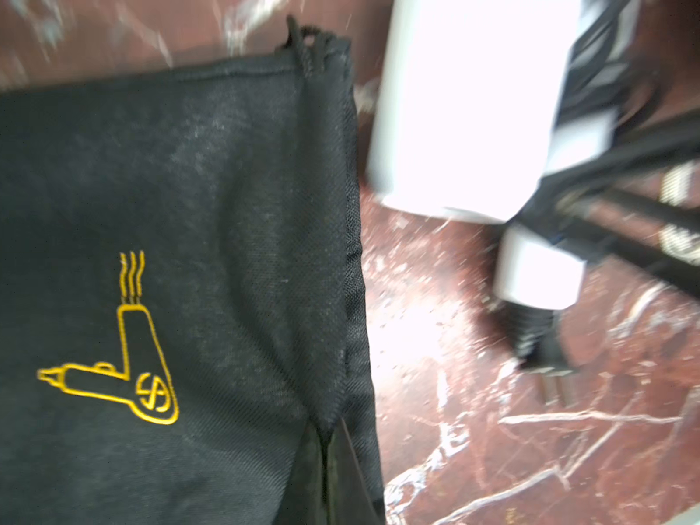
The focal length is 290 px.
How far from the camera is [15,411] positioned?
0.113 meters

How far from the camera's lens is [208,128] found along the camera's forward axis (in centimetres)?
12.5

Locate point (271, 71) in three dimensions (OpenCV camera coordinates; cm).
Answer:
(-3.5, -8.0, 12.8)

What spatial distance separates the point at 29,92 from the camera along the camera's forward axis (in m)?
0.112

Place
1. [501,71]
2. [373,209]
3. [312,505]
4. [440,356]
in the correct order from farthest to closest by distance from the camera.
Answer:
1. [440,356]
2. [373,209]
3. [501,71]
4. [312,505]

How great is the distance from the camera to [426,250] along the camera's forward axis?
16.9cm

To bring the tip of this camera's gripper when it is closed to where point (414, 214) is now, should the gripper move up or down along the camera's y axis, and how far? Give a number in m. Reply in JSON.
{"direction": "up", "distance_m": 0.075}

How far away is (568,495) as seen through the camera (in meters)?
0.221

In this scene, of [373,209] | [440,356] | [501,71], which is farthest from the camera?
[440,356]

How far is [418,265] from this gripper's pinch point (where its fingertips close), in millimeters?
100

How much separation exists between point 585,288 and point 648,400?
10.0 cm

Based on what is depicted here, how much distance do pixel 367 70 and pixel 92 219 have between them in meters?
0.141

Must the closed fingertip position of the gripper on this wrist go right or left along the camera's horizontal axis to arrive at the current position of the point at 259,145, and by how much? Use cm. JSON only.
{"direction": "left", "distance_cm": 3.2}

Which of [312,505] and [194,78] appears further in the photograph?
[194,78]

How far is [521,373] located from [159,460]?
0.206m

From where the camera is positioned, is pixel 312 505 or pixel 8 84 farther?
pixel 8 84

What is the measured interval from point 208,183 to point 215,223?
17 mm

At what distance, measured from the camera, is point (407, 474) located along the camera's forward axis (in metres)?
0.186

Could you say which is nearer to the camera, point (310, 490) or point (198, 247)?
point (310, 490)

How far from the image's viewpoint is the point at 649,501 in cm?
24.1

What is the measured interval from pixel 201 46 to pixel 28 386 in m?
0.159

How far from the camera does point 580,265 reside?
0.146 m

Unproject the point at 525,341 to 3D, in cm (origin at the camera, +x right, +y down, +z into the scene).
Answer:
(9.6, 4.1, 17.4)

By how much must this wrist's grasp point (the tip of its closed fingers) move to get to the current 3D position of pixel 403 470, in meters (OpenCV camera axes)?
(0.041, 0.069, 0.090)

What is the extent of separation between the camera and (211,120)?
4.94 inches

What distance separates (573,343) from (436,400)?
0.098 m

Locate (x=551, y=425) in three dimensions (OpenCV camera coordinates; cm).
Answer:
(13.2, 10.1, 20.9)
